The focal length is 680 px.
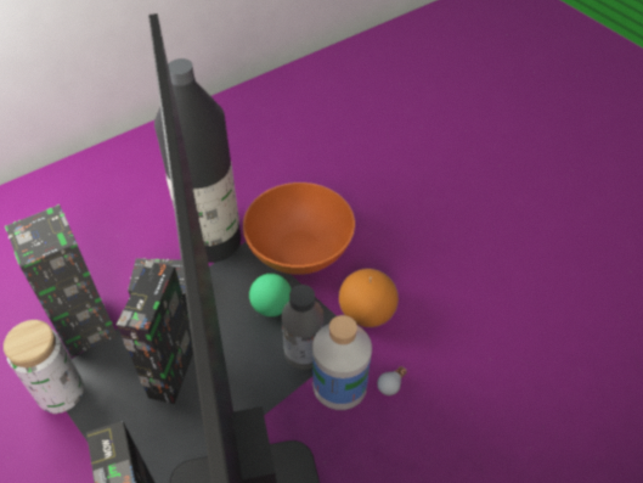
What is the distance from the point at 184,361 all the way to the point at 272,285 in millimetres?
151

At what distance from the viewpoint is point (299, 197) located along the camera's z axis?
100.7cm

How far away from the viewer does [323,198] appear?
0.999m

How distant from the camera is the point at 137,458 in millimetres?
655

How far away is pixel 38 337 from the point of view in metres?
0.742

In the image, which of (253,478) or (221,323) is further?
(221,323)

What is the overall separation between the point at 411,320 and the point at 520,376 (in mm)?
151

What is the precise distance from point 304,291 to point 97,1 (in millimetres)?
567

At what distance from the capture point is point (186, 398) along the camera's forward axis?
0.839 metres

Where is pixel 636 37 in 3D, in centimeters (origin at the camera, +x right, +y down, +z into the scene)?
(108.6, -70.8, 248.0)

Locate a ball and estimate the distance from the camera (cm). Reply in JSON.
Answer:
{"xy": [270, 295], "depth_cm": 87.8}

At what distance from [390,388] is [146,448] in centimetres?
30.4

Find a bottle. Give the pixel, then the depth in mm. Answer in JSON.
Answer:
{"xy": [340, 363], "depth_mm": 759}

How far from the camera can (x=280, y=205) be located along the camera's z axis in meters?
1.005

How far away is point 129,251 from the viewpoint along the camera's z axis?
3.247 ft

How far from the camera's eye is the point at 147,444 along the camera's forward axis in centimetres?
80.0

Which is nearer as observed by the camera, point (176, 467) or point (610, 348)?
point (176, 467)

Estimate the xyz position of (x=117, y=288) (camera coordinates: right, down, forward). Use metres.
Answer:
(-0.293, 0.068, 0.946)
